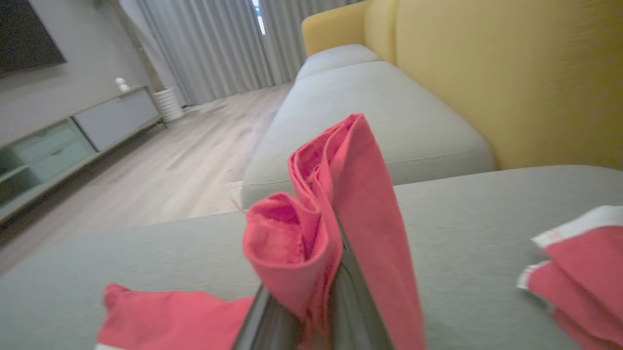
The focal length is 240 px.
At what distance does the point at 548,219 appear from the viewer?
0.790ft

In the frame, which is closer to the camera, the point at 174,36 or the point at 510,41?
the point at 510,41

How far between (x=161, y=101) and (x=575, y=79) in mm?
3416

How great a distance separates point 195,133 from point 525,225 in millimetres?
2527

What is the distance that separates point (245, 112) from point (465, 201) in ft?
8.402

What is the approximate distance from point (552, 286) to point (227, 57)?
388.9cm

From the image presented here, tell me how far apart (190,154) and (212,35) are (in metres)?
2.238

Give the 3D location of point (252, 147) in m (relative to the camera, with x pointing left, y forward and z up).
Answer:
(0.406, 1.644, 0.325)

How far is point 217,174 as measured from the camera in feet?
4.640

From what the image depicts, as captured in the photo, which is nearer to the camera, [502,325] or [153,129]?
[502,325]

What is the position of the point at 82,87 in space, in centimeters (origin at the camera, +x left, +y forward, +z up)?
(212.2, 211.7, 98.8)

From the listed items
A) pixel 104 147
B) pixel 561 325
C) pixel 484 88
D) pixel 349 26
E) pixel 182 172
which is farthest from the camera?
pixel 349 26

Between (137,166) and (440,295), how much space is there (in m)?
2.290

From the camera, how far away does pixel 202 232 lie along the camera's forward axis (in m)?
0.361

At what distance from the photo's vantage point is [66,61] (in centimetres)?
194.9

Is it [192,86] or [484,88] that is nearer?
[484,88]

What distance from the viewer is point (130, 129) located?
88.61 inches

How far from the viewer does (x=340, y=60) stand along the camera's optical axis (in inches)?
61.10

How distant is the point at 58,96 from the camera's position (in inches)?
74.97

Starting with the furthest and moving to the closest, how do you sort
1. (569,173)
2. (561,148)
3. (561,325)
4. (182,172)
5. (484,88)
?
(182,172)
(484,88)
(561,148)
(569,173)
(561,325)

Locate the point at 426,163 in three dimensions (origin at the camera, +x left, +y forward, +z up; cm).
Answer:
(-22.1, 46.2, 6.1)

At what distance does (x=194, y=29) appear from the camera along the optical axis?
3.078 meters

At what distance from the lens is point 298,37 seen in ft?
10.008
